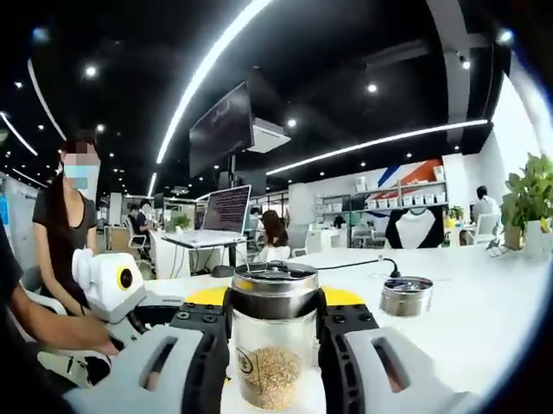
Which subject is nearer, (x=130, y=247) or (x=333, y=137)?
(x=130, y=247)

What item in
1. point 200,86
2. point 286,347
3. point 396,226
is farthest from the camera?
point 200,86

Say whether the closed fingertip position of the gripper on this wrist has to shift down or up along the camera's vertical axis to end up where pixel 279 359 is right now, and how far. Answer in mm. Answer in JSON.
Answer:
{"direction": "down", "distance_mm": 30}

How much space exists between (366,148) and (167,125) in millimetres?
4887

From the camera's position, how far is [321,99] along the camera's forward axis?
2.667 meters

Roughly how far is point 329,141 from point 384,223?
8.242 ft

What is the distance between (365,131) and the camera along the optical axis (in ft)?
11.549

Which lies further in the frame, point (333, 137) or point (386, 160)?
point (386, 160)

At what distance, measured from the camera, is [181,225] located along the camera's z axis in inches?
112.54

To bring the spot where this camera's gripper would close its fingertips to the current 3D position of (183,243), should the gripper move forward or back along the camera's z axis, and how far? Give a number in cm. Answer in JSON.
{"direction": "forward", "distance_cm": 48.3}

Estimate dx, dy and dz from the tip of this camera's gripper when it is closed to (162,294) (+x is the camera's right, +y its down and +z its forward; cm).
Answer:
(-29.2, 16.5, 22.4)

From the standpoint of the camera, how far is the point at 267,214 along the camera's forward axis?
2329 mm

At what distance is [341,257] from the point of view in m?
0.855

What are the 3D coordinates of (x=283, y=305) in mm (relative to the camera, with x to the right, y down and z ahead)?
(5, 49, 81)

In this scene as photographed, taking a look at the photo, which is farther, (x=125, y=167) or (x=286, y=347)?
(x=125, y=167)

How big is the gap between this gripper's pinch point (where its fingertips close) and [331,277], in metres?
0.482

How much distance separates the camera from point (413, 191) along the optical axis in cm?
380.0

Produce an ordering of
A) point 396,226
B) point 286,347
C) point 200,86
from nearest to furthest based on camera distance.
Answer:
1. point 286,347
2. point 396,226
3. point 200,86

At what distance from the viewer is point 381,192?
14.902 ft

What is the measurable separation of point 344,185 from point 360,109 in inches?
115.48

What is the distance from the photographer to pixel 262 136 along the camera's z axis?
3.144 meters

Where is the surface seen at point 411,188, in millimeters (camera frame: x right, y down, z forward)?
(3626, -478, 3826)

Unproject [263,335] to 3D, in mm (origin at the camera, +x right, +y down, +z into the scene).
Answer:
(-6, 69, 79)

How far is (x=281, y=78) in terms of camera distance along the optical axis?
7.291ft

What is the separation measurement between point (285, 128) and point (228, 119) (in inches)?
124.73

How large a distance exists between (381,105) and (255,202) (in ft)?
14.874

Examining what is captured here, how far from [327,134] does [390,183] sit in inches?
94.08
